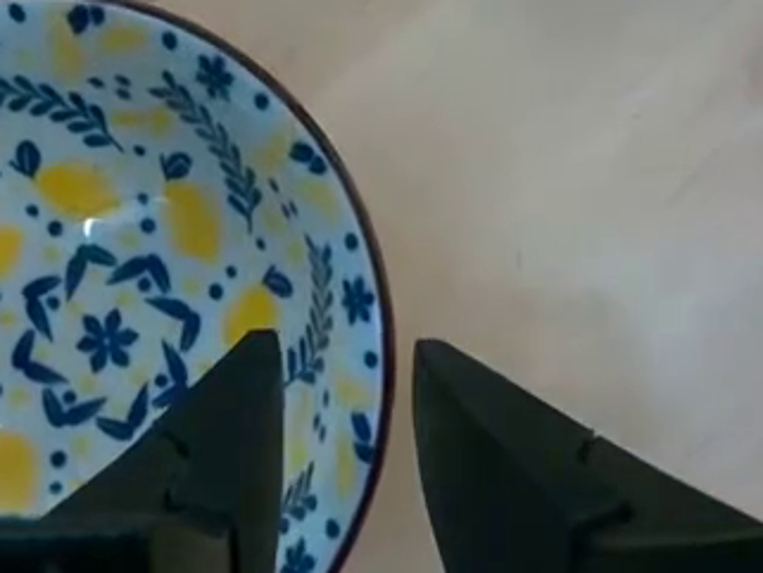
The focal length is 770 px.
Q: For a straight-on approach to the patterned bowl at (32, 200), what lateral and vertical repositioning does the gripper need first (mm)?
A: 64 millimeters to the left, 7 millimeters up
Q: Along the line the hand is pointing, how far ahead of the fingertips does the patterned bowl at (32, 200) lie (mm)?
A: 58 millimeters
